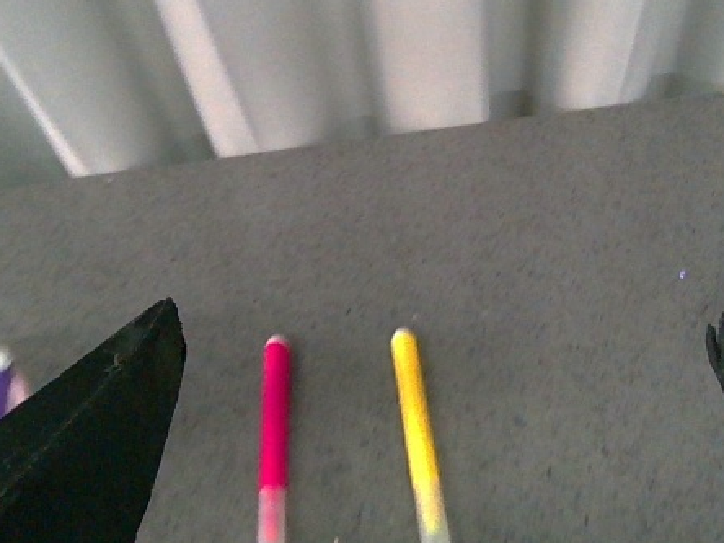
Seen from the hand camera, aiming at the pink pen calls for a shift down.
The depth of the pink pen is 426 mm.
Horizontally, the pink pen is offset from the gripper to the left.
